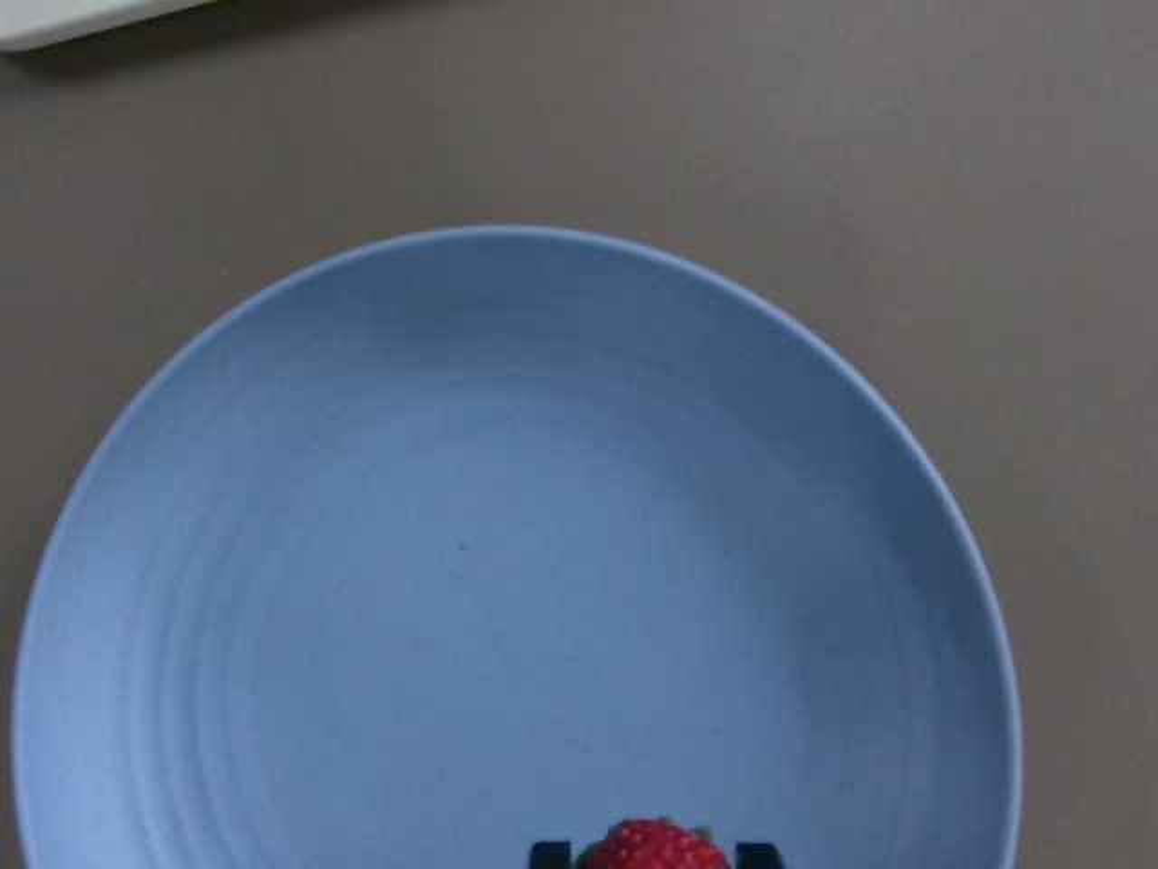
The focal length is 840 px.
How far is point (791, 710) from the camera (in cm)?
20.0
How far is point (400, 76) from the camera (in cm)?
23.7
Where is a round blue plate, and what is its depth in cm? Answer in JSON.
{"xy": [509, 580], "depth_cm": 21.3}
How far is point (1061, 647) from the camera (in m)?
0.198
